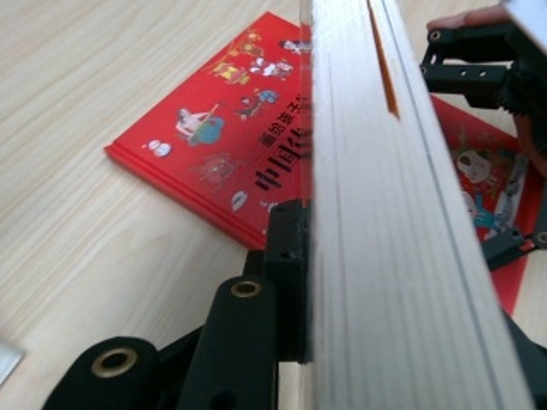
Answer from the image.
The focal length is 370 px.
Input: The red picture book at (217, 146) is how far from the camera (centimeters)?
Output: The red picture book at (217, 146) sits about 23.2 centimeters away.
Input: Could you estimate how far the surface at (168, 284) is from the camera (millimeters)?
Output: I'd estimate 200 millimeters.
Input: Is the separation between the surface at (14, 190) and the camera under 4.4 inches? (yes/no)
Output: no
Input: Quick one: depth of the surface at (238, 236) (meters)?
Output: The surface at (238, 236) sits about 0.207 meters away.
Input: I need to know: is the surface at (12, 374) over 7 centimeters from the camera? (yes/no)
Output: yes
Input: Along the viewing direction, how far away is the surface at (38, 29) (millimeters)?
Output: Maybe 286 millimeters.
